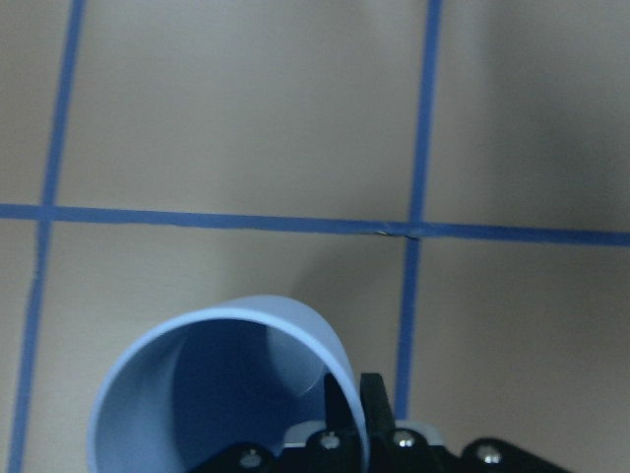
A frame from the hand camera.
From the lens, the surface at x=395, y=202 is about 30.4 cm away.
From the lens, the surface at x=216, y=196 is about 30.2 cm away.
From the lens, the surface at x=94, y=37 is about 31.0 cm away.
From the lens, the surface at x=190, y=397 is about 17.9 cm away.
